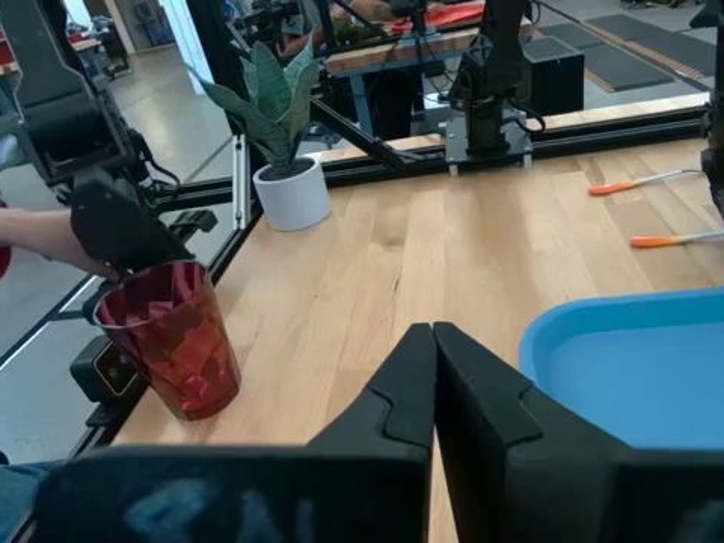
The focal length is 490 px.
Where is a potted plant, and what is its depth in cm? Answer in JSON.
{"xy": [270, 118], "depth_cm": 64.2}
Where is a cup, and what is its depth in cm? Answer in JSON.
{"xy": [144, 331], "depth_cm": 35.0}
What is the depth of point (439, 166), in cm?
75.3
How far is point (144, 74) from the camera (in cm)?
539.5
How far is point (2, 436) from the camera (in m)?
1.90
